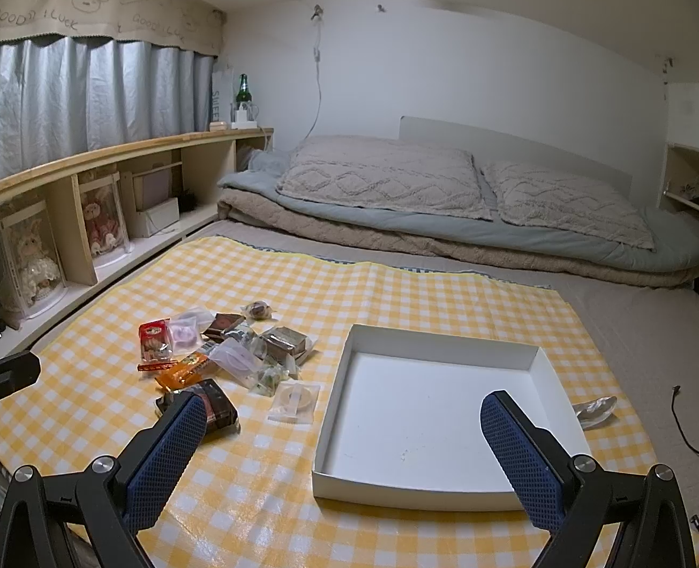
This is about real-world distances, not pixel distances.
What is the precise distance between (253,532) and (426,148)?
1.360 m

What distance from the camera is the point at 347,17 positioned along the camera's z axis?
1131 mm

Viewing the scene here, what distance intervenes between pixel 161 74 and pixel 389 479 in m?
1.521

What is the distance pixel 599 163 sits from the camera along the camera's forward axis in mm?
1183

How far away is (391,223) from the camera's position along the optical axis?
1.019 meters

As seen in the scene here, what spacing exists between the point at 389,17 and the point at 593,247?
4.110 ft

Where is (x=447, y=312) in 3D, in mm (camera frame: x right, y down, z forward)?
(204, 58, 663)

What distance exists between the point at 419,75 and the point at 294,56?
571 millimetres

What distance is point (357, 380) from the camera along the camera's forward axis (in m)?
0.468

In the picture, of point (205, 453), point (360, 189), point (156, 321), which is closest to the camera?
point (205, 453)

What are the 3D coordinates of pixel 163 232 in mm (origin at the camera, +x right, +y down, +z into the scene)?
(-578, -166, 906)

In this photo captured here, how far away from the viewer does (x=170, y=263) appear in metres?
0.717

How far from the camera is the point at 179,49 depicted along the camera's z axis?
102.2 cm

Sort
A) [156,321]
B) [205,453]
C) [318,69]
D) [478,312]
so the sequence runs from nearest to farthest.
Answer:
[205,453] → [156,321] → [478,312] → [318,69]

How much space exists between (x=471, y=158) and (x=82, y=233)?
4.625ft

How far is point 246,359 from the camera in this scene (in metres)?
0.472

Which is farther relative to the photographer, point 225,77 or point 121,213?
point 225,77

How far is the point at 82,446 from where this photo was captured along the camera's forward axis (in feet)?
0.890

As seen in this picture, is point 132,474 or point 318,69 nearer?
point 132,474

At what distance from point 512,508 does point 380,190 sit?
98.8cm

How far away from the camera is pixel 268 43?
1232 millimetres

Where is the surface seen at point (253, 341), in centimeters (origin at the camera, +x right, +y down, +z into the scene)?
(-15.2, 9.0, 50.3)

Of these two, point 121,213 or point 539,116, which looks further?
point 539,116
